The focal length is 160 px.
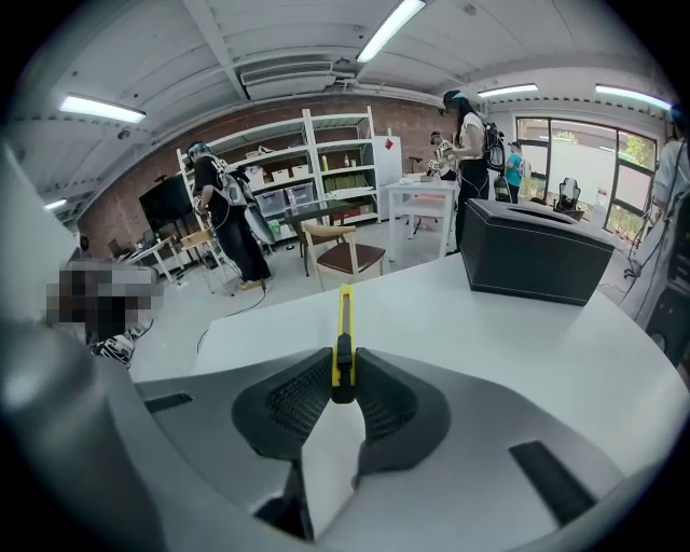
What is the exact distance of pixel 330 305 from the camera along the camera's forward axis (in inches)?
8.15

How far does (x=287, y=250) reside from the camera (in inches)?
93.37

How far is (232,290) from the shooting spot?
167.6cm

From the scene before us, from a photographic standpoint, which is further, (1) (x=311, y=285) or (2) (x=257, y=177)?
(2) (x=257, y=177)

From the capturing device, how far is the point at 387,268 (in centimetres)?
164.2

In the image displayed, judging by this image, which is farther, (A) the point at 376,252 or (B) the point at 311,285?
(B) the point at 311,285

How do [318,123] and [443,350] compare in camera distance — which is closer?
[443,350]

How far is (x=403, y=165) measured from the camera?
3052 millimetres

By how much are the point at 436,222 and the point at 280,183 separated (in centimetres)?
261.0

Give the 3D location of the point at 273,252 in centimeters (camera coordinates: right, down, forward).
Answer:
(-117.1, -30.4, 238.5)

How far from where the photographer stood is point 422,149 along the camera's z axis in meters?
2.97

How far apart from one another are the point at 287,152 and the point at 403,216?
2331 mm

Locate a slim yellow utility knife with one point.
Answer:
[343, 329]

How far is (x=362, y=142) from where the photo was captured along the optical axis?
214.1 centimetres

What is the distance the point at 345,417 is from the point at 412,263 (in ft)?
5.59

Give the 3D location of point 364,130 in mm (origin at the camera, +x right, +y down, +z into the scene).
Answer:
(289, -2561, 2401)

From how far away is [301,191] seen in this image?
2215 millimetres

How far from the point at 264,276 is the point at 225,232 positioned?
0.63 meters
